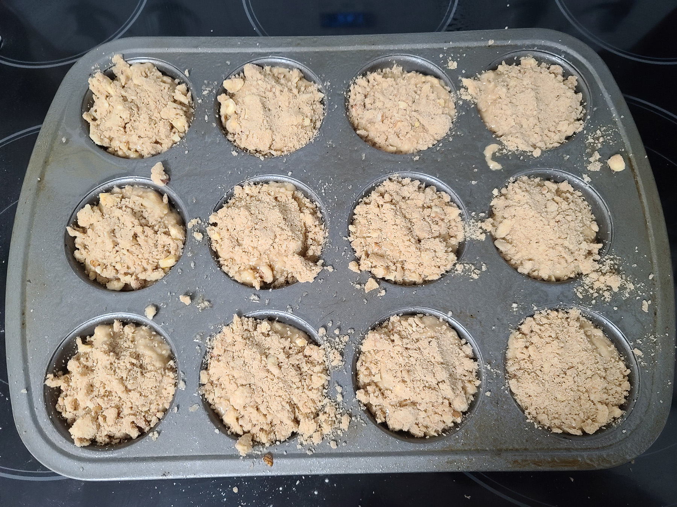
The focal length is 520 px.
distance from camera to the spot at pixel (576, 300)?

~29.4 cm.

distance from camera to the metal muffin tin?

~29.2 cm.

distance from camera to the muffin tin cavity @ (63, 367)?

~29.4 cm.

